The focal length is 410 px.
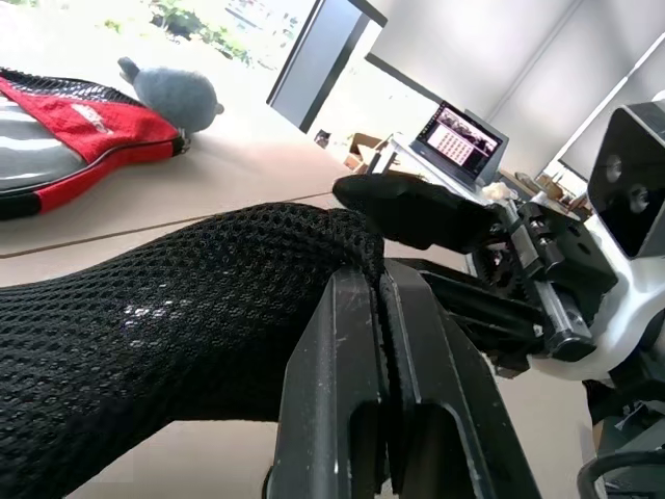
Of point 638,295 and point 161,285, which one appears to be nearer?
point 161,285

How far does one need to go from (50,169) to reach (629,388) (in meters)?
0.314

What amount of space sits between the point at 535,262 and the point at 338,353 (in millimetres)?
109

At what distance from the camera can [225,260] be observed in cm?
10.1

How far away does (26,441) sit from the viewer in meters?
0.078

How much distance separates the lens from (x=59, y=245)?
0.229 m

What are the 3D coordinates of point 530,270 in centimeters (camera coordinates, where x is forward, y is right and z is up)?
(14.4, 7.0, -0.7)

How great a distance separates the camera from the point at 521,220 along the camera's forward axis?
160 millimetres

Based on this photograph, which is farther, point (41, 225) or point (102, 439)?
point (41, 225)

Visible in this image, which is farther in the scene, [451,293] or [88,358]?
[451,293]

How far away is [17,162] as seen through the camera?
0.234 metres

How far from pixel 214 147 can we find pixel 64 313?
14.17 inches

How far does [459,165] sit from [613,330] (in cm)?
101.2

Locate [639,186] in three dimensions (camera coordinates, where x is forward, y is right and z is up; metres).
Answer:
(0.134, 0.101, 0.021)

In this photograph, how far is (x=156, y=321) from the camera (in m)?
0.092

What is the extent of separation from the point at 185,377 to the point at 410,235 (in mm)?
114

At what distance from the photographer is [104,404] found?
0.084 m

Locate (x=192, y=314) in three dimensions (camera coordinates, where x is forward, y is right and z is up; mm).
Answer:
(93, -31, -14)

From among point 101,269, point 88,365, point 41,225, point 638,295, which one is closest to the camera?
point 88,365

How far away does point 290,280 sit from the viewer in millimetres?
95

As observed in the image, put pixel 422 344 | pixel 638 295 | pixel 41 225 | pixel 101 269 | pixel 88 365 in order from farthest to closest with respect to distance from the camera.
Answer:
pixel 41 225 → pixel 638 295 → pixel 101 269 → pixel 88 365 → pixel 422 344

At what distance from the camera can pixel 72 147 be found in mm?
271

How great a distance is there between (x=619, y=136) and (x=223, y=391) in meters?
0.148
